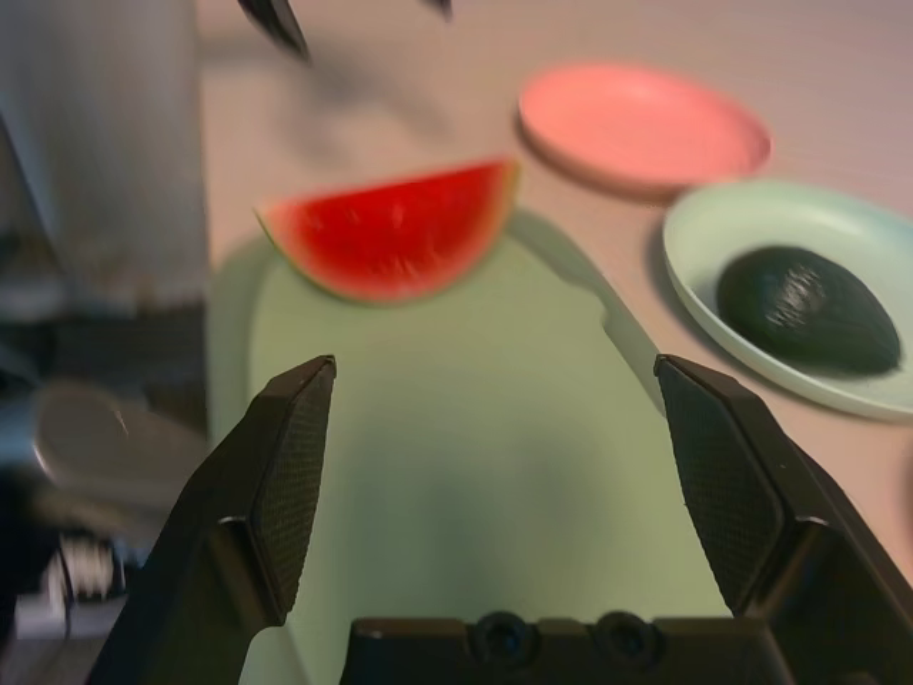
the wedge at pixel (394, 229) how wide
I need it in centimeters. 5.8
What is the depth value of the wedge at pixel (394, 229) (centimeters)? 28.4
